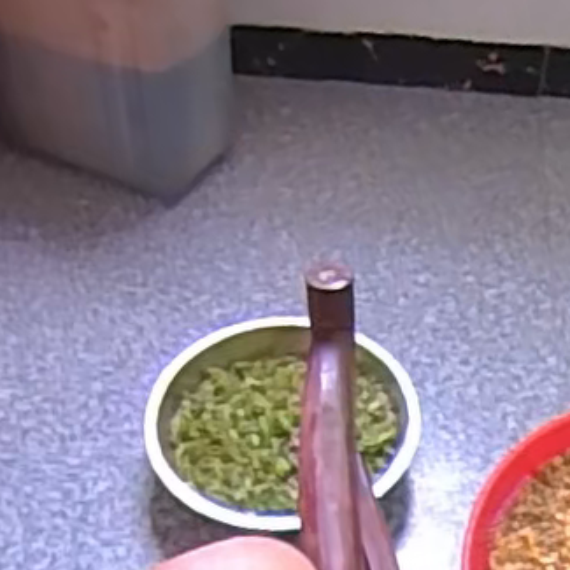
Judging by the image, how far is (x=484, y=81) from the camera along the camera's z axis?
160.9cm

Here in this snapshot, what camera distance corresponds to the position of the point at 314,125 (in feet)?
5.154

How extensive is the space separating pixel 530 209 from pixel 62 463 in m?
0.705

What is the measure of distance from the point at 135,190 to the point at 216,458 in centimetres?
48.9

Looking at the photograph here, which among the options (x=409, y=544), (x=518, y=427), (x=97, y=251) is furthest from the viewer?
(x=97, y=251)

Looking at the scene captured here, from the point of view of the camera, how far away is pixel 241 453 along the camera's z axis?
1.072 meters

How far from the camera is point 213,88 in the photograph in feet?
4.363

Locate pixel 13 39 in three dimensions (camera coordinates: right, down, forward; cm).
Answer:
(-33.4, -30.3, 131.9)

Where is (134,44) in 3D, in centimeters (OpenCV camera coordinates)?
(-17.4, -27.7, 122.7)

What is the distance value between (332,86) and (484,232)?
1.213 feet

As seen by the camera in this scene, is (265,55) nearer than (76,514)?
No

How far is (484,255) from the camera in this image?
4.517 ft

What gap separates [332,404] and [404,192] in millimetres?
781

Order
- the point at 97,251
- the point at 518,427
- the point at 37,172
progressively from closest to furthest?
the point at 518,427, the point at 97,251, the point at 37,172

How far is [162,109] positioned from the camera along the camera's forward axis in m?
1.331

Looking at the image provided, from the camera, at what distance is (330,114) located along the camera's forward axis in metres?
1.583

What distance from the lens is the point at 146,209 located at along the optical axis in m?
1.430

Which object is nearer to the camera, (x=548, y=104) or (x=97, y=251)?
(x=97, y=251)

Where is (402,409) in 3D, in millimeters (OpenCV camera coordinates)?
(123, 129, 1108)

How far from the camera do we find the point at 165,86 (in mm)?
1303

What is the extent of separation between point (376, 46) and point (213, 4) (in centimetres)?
34.0

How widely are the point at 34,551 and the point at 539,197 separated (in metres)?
0.806

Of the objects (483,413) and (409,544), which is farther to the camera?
(483,413)
